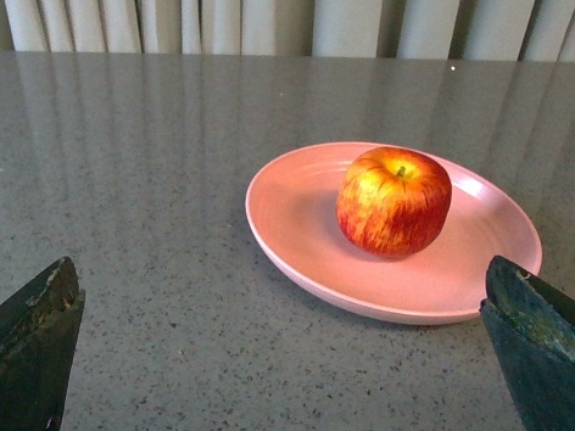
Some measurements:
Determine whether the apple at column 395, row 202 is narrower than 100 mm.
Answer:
yes
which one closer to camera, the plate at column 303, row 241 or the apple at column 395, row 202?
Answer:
the apple
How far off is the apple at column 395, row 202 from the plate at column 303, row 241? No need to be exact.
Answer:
77 mm
